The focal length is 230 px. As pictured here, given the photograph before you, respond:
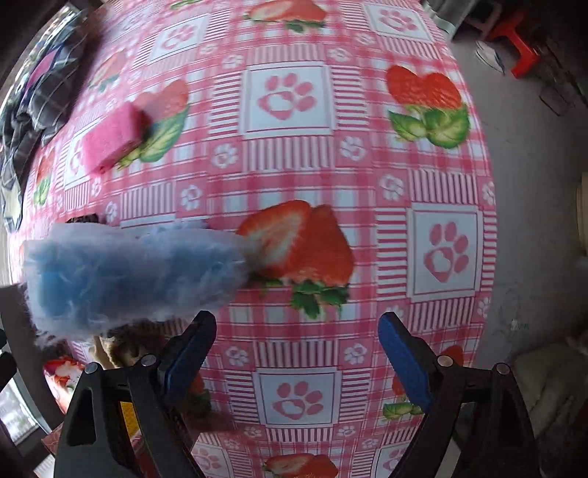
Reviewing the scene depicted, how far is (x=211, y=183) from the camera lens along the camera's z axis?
0.508 feet

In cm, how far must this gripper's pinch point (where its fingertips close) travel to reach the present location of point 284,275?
3.8

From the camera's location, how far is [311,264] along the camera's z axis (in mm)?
160

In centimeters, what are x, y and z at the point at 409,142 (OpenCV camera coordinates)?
(9.1, -8.6, 14.8)

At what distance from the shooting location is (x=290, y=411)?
6.83 inches

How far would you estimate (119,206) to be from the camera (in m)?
0.16

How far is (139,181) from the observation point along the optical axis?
0.507ft

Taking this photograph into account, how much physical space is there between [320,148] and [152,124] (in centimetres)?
15.2

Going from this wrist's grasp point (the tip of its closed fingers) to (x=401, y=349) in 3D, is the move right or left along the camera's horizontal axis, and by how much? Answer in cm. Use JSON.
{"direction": "right", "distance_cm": 4.3}

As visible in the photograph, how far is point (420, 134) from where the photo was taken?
0.15 meters

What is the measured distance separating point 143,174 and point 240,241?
0.358 feet

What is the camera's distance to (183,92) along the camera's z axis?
147mm

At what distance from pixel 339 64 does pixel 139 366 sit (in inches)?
9.32

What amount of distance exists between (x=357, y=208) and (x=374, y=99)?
0.10 metres

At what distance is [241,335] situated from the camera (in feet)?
0.54

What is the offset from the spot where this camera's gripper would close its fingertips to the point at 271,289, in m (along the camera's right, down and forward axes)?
(-0.018, -0.009, 0.033)

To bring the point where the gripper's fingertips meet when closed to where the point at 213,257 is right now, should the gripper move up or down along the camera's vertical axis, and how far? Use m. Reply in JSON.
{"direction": "up", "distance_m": 0.033}

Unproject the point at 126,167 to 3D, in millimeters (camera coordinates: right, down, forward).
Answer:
(-153, -76, 155)

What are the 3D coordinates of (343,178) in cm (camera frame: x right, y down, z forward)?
(3.5, -5.2, 15.2)

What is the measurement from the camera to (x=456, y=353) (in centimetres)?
16.6

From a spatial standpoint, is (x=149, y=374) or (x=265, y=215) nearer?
(x=149, y=374)

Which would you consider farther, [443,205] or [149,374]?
[443,205]

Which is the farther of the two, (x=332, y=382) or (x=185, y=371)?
(x=332, y=382)

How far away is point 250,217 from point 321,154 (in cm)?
6.8
